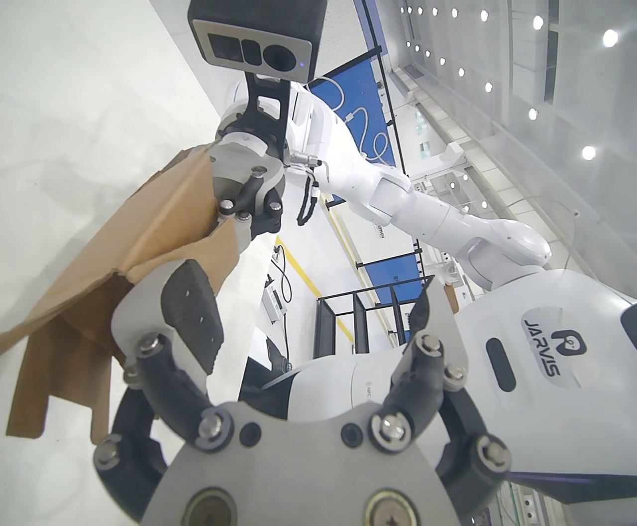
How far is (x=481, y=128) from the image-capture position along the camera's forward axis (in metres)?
4.404

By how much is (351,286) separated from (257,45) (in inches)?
144.72

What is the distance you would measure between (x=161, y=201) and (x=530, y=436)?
41.1 centimetres

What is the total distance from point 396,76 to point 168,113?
6784 mm

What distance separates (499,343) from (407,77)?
6.895 m

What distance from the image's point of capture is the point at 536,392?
0.827 ft

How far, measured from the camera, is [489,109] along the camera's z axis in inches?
160.89

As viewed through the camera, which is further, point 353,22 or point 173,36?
point 353,22

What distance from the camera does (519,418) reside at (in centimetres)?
25.7

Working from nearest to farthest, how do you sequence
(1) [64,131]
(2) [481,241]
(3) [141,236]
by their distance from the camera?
(3) [141,236] < (1) [64,131] < (2) [481,241]

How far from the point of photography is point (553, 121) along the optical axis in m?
3.042

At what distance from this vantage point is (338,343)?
264.7cm

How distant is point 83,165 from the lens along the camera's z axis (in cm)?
25.9

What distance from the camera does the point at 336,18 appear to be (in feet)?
6.716

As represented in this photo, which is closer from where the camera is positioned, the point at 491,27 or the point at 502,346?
the point at 502,346

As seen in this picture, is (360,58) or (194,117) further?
(360,58)

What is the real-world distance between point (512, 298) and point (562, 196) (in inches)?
187.20

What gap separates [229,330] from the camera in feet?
1.410

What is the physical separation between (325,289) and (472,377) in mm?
2346

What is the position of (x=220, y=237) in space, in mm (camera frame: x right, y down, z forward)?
(-46, -16, 129)

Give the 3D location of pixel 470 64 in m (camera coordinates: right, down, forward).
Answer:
(3.014, -3.695, 3.999)

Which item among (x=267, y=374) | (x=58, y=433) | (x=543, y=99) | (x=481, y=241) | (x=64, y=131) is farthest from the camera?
(x=543, y=99)

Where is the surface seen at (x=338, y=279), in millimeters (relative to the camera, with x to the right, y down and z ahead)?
(449, 162, 3174)
